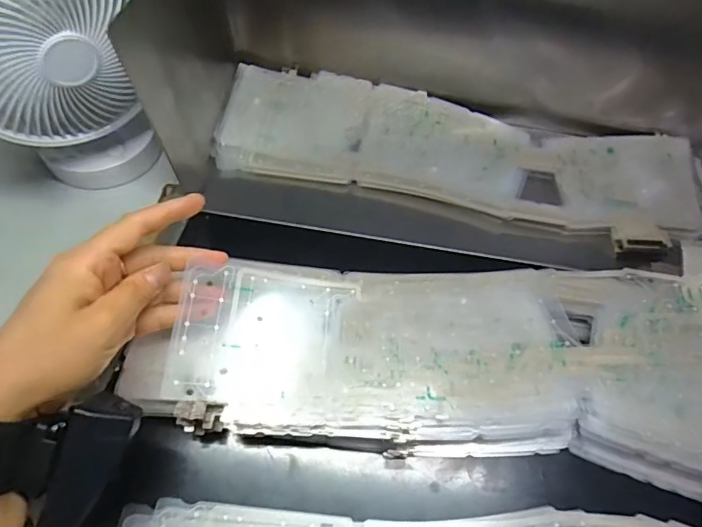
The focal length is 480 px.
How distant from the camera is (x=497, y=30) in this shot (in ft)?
1.347

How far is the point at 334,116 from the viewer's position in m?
0.479

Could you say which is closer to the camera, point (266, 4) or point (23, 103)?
point (23, 103)

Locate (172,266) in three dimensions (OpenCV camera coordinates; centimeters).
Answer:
(-11.4, 0.2, 32.1)

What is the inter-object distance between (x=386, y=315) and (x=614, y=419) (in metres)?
0.169

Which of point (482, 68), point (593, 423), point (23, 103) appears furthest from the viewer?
point (482, 68)

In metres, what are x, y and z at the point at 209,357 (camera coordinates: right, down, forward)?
(-0.090, 0.060, 0.318)

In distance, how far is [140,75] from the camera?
0.334m

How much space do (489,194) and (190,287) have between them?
0.880 feet

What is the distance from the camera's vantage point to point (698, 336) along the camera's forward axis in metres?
0.336

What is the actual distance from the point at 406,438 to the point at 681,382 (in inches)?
7.69

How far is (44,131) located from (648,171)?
52.5 cm

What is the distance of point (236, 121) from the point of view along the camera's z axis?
46.7cm

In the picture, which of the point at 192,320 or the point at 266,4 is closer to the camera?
the point at 192,320

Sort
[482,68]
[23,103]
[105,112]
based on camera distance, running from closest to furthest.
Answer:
[23,103] < [105,112] < [482,68]

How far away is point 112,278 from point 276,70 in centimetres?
29.8

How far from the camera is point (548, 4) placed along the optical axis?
1.284 feet

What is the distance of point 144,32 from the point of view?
13.03 inches

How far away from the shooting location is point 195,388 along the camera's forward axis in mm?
314

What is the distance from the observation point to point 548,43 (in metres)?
0.425

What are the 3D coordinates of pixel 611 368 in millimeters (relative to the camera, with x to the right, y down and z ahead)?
(183, 74, 327)

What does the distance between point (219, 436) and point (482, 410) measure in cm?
17.5
